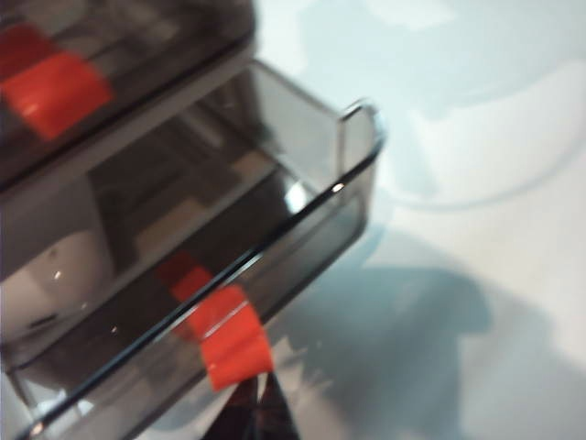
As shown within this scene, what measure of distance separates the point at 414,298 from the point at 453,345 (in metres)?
0.024

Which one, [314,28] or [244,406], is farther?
[314,28]

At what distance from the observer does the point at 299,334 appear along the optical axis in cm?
17.5

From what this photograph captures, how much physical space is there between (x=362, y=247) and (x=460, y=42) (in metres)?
0.166

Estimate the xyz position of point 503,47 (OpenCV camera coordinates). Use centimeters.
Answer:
(12.7, -11.0, 26.3)

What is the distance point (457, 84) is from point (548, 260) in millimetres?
119

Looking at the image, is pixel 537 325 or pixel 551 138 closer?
pixel 537 325

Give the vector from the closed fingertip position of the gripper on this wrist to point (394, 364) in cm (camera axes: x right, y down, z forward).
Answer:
(4.6, 1.9, 7.0)

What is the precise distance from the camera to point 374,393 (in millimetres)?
160

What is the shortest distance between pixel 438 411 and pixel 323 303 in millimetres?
60

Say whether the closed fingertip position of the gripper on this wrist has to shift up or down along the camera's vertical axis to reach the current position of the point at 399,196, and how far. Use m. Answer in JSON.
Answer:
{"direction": "up", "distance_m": 0.050}

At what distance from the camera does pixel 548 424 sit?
0.149m

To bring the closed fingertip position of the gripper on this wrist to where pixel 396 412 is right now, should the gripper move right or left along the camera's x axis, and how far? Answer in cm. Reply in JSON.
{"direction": "right", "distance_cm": 4.5}

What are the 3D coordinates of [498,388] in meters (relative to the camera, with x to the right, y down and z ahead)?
(0.074, 0.063, 0.157)

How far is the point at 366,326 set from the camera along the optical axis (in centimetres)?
17.4

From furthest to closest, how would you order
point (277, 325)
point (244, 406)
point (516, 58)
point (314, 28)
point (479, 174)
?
point (314, 28) > point (516, 58) > point (479, 174) > point (277, 325) > point (244, 406)

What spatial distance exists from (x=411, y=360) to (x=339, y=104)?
5.98 inches

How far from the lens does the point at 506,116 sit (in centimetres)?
23.1

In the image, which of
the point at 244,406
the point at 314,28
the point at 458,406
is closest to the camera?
the point at 244,406

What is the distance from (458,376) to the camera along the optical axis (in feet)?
0.527

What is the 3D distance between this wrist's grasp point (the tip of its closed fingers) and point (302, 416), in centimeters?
7.3

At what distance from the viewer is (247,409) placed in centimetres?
8.2

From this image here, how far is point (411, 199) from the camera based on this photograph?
20.7cm

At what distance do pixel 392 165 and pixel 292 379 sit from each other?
0.119 m

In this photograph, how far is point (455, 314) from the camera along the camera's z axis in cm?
17.4

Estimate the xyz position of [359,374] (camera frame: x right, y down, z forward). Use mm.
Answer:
(23, 60, 164)

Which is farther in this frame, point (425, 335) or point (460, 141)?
point (460, 141)
